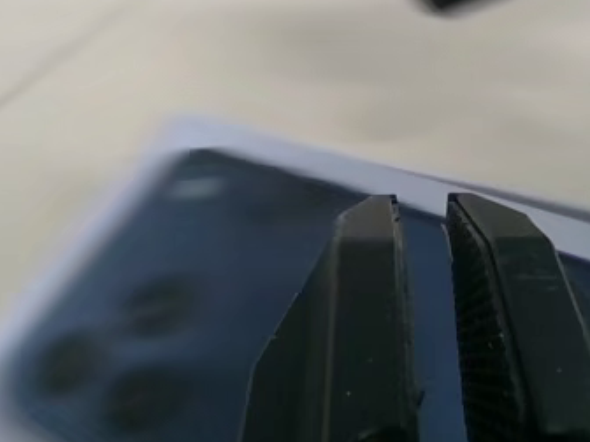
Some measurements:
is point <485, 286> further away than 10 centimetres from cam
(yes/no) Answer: no
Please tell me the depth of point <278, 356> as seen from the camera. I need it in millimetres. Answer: 68
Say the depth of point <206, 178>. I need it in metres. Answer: 0.223
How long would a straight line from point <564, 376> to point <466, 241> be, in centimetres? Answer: 2.5
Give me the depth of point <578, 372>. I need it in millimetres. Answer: 61
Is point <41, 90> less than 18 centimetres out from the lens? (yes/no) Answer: no
